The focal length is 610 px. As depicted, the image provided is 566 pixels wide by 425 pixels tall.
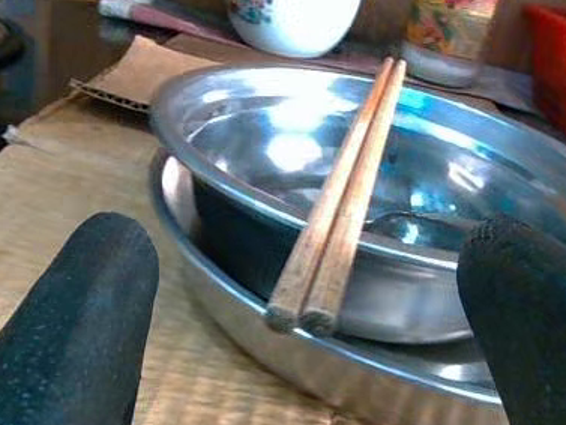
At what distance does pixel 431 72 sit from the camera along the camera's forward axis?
1.685 feet

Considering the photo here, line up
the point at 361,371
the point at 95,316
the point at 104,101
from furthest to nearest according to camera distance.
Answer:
the point at 104,101 > the point at 361,371 > the point at 95,316

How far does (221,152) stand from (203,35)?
1.064 feet

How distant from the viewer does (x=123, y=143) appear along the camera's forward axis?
0.938ft

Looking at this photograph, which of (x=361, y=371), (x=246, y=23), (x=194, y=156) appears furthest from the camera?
(x=246, y=23)

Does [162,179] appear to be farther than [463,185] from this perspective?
No

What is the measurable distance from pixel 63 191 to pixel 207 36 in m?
0.315

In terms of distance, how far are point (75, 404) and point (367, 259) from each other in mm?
97

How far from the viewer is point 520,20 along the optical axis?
573 millimetres

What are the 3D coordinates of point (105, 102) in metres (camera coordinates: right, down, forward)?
(-0.096, -0.059, 0.325)

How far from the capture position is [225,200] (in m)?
0.162

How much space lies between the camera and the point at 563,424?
7.5 centimetres

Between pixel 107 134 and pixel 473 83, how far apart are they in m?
0.352

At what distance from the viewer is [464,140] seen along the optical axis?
0.251 metres

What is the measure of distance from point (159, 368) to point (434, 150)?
14.6cm

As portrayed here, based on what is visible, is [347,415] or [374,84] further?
[374,84]

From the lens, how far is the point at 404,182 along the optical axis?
249 millimetres

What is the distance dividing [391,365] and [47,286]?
0.083 meters

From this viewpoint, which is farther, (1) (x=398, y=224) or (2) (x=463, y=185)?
(2) (x=463, y=185)

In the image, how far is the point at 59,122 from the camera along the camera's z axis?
0.951ft

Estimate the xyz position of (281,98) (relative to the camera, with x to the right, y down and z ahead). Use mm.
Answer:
(-1, -47, 249)

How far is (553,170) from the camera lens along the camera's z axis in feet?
0.746

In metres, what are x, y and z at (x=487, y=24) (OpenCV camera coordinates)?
(0.166, -0.153, 0.501)
